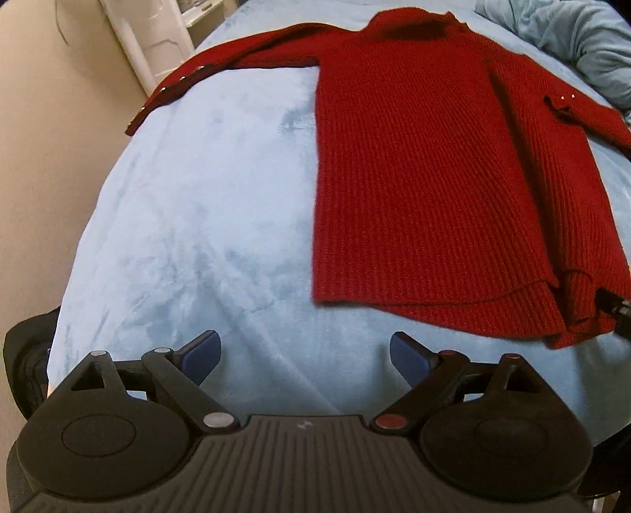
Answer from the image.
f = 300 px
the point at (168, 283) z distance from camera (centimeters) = 21.6
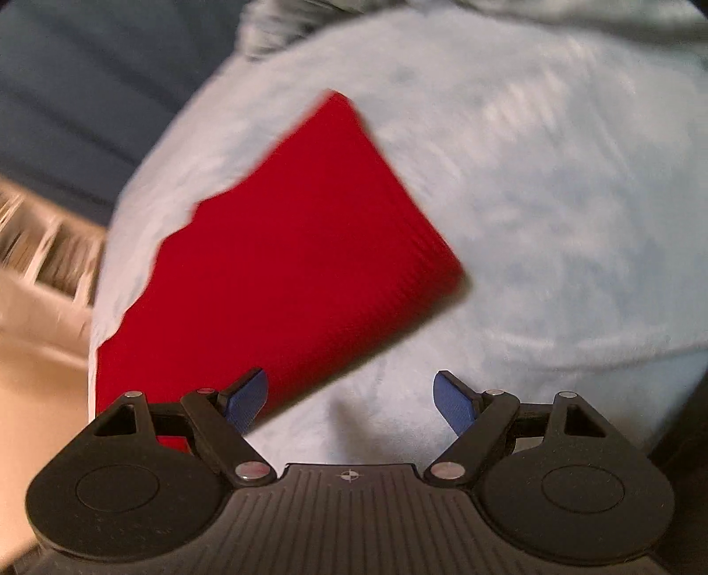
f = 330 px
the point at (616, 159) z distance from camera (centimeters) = 15.2
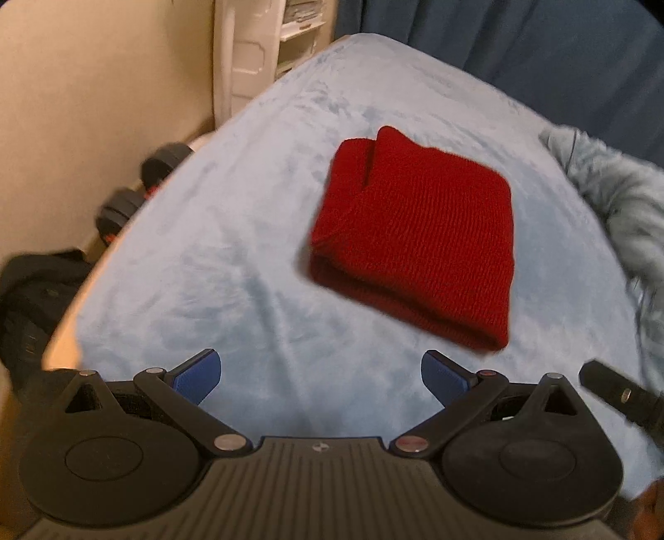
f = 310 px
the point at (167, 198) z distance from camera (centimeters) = 37.6
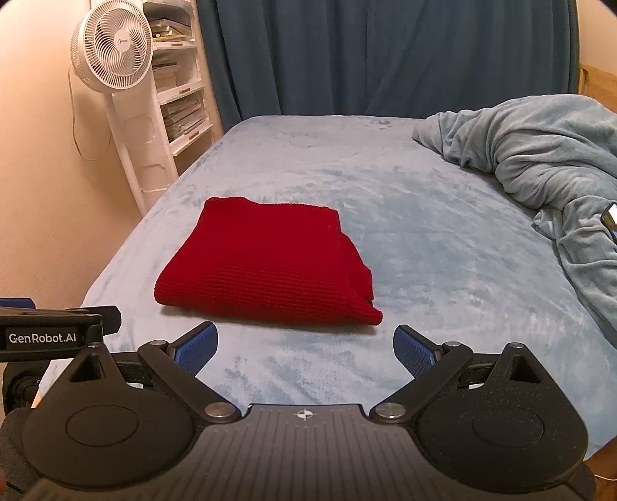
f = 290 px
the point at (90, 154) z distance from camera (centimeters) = 85.1
